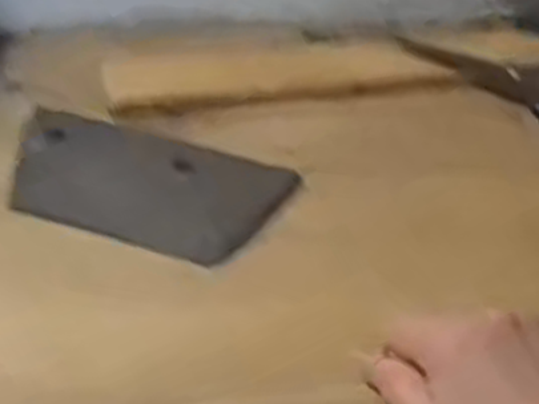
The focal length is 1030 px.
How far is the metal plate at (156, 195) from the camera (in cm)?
62.3
